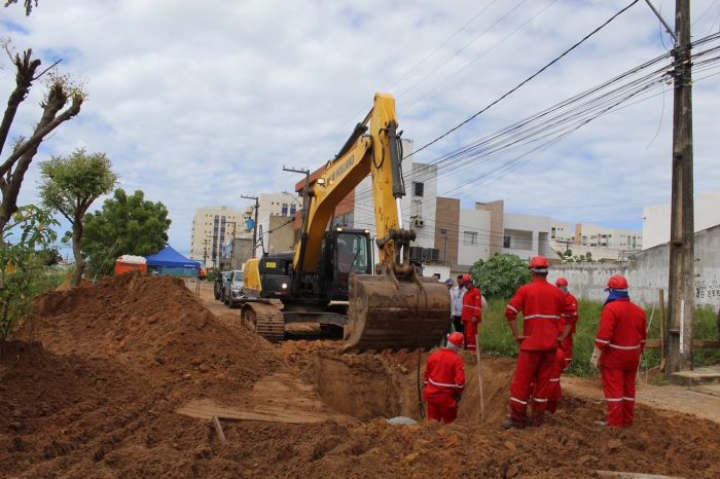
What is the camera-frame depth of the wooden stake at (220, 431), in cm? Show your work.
Opposite edges: (214, 415), (223, 444)
Actual size across the line of sight ~ 26.8 cm
Size in the image = sqrt((223 - 214)**2 + (444 - 415)**2) = 30 px
Focal length ~ 600 px
Distance from the camera = focal length * actual size / size in the image = 600 * 26.8 / 30 = 536.0 cm
